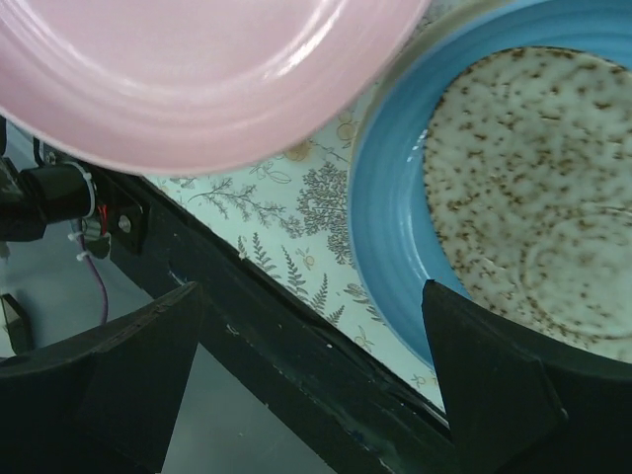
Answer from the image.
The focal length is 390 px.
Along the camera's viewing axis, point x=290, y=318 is 0.337 meters out.
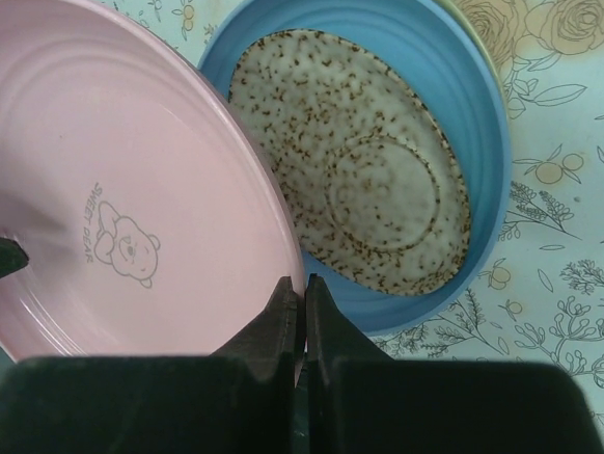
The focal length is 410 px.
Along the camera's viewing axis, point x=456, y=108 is 0.193 meters out.
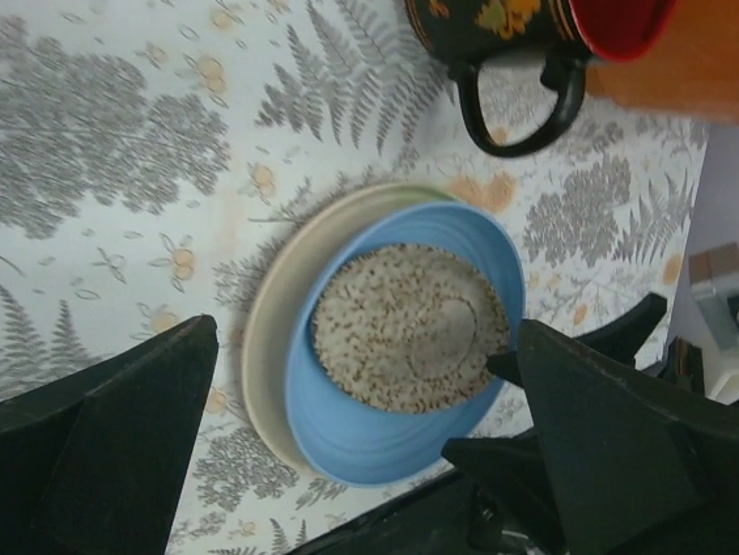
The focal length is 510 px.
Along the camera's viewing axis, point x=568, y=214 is 0.447 meters out.
